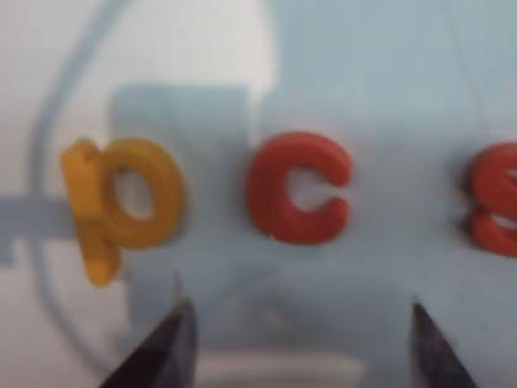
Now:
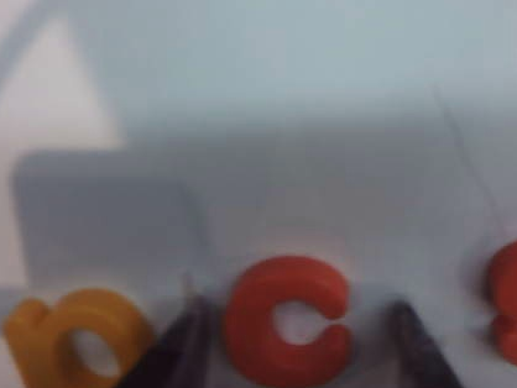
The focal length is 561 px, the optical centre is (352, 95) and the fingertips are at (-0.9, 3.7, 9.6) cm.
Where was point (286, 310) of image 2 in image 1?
[298, 173]
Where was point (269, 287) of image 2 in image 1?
[287, 152]
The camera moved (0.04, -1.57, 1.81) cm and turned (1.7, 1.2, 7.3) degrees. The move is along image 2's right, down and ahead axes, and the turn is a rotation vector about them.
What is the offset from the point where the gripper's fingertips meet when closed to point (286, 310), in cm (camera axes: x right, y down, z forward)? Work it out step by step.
In image 1: (298, 173)
Lens distortion: small
With the camera's turn undone = (298, 173) rotated by (-1.7, -1.2, -7.3) degrees = (297, 197)
Shift in y = 197 - 310 = -113 px
Pixels from centre = 197 - 95 = 102 px
Depth = (focal length × move down - pixels from centre × move ahead) / shift = (561 × (-1.57) - 102 × 1.81) / (-113) = (-880.77 - 184.62) / (-113) = -1065.39 / (-113) = 9.4 cm
Right of the camera = (x - centre x) × depth / focal length = (286 - 352) × 9.4 / 561 = -1.1 cm
Down from the camera = (y - centre y) × depth / focal length = (310 - 95) × 9.4 / 561 = 3.6 cm
Offset = (right, down, depth) - fingertips = (-1.1, 3.6, 9.4) - (-0.9, 3.7, 9.6) = (-0.2, -0.1, -0.2) cm
If I closed now, would that point be between the fingertips? yes
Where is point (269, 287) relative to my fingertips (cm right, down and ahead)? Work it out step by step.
In image 1: (287, 152)
Lens distortion: small
With the camera's turn undone = (287, 152) rotated by (-1.7, -1.2, -7.3) degrees = (284, 178)
Shift in y = 178 - 287 = -109 px
Pixels from centre = 178 - 95 = 83 px
Depth = (focal length × move down - pixels from centre × move ahead) / shift = (561 × (-1.57) - 83 × 1.81) / (-109) = (-880.77 - 150.23) / (-109) = -1031 / (-109) = 9.5 cm
Right of the camera = (x - centre x) × depth / focal length = (269 - 352) × 9.5 / 561 = -1.4 cm
Down from the camera = (y - centre y) × depth / focal length = (287 - 95) × 9.5 / 561 = 3.3 cm
Offset = (right, down, depth) - fingertips = (-1.4, 3.3, 9.5) - (-0.9, 3.7, 9.6) = (-0.5, -0.4, -0.1) cm
If I closed now, would that point be between the fingertips? yes
